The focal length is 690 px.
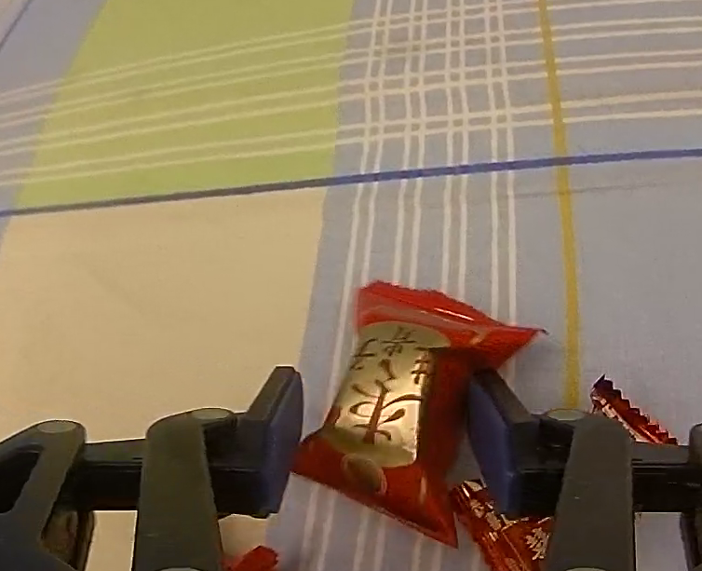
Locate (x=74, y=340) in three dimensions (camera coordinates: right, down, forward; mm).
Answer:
(-96, 21, 231)

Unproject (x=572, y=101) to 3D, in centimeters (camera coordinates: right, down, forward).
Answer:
(7.2, -5.9, 21.4)

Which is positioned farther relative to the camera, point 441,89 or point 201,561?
point 441,89

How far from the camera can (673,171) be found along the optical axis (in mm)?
190

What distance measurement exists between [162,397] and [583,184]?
0.14 meters

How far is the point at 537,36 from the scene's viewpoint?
23.3 centimetres

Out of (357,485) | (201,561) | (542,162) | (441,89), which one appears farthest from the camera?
(441,89)

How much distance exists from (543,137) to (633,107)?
3.2cm

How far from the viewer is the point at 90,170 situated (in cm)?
27.3

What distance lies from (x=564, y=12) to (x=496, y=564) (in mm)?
191

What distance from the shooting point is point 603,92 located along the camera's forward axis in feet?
0.69

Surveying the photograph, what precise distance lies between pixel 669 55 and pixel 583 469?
0.18 meters

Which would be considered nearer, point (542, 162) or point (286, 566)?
point (286, 566)

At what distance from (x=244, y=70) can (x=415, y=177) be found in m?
0.10

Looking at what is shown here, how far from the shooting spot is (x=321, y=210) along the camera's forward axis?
0.736 feet

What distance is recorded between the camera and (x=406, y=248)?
0.21 meters

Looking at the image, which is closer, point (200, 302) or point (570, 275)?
point (570, 275)

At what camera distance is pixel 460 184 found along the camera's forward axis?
0.696 ft

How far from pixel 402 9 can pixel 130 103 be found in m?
0.12

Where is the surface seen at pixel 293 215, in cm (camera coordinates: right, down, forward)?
(-1.9, -2.3, 22.7)

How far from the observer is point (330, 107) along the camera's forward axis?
0.25 meters

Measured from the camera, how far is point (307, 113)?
24.9 centimetres

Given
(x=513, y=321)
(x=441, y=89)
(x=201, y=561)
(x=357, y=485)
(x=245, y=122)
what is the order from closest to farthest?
1. (x=201, y=561)
2. (x=357, y=485)
3. (x=513, y=321)
4. (x=441, y=89)
5. (x=245, y=122)
